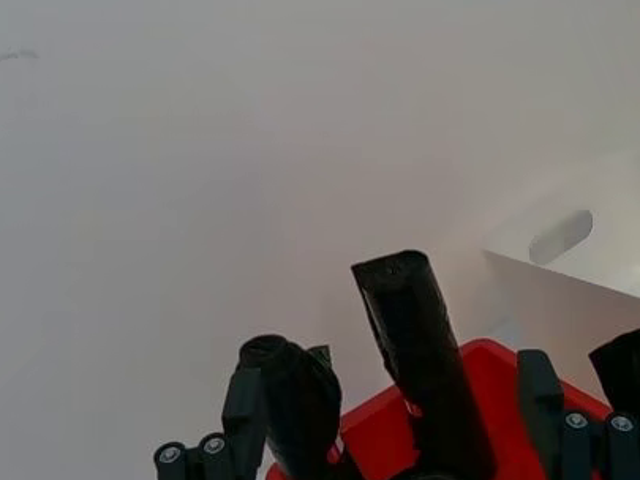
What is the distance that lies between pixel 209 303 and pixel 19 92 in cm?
18.8

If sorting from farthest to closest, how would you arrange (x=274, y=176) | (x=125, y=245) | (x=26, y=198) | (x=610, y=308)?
(x=274, y=176) → (x=125, y=245) → (x=26, y=198) → (x=610, y=308)

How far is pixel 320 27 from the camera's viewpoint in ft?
1.477

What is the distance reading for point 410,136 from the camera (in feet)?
1.634

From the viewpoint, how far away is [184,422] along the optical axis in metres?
0.473

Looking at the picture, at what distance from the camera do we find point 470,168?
1.731 ft

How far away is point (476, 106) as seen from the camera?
51.7 centimetres

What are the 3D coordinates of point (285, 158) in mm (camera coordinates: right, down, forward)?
(-25, -61, 461)

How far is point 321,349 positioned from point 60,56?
0.243 metres

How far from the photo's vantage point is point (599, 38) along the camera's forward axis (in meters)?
0.555

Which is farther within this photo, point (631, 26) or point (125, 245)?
point (631, 26)

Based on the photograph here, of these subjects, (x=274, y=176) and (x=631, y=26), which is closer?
(x=274, y=176)

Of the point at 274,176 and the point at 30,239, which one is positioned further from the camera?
the point at 274,176

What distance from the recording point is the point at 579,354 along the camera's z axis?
0.425m

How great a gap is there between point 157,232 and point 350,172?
150 mm

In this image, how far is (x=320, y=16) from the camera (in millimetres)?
448

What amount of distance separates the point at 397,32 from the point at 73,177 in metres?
0.259

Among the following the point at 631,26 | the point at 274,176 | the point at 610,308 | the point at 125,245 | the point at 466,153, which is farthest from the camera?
the point at 631,26

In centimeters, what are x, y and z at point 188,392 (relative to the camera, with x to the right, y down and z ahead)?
(-9.4, 10.9, 47.0)

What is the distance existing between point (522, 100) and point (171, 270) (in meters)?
0.330

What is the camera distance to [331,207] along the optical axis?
1.588 ft

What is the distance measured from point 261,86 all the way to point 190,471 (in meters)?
0.328

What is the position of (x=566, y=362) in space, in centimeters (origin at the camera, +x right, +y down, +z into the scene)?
(17.7, 8.8, 44.5)
